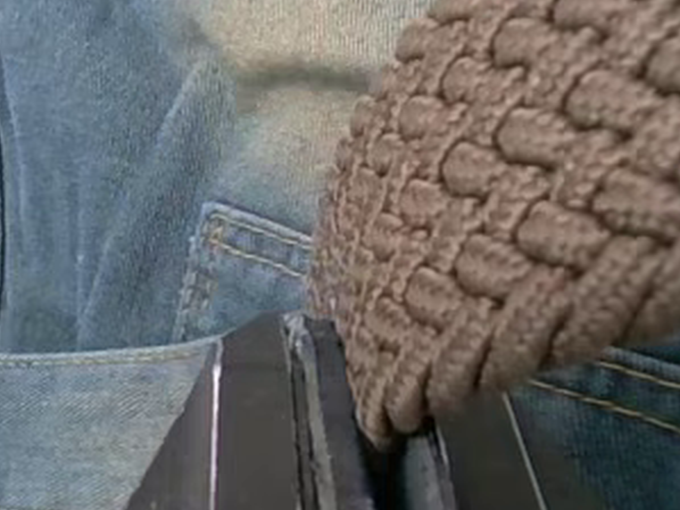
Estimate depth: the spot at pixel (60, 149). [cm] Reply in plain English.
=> In this image, the depth of the spot at pixel (60, 149) is roughly 23.4 centimeters.
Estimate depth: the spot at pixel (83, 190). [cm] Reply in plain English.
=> In this image, the depth of the spot at pixel (83, 190) is roughly 22.7 centimeters.
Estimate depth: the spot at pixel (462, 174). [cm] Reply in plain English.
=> In this image, the depth of the spot at pixel (462, 174) is roughly 6.8 centimeters.
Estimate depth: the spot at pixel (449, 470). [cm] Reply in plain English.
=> In this image, the depth of the spot at pixel (449, 470) is roughly 6.3 centimeters.
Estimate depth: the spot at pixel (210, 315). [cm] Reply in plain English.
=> In this image, the depth of the spot at pixel (210, 315) is roughly 19.3 centimeters.
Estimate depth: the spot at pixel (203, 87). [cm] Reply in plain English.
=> In this image, the depth of the spot at pixel (203, 87) is roughly 21.1 centimeters.
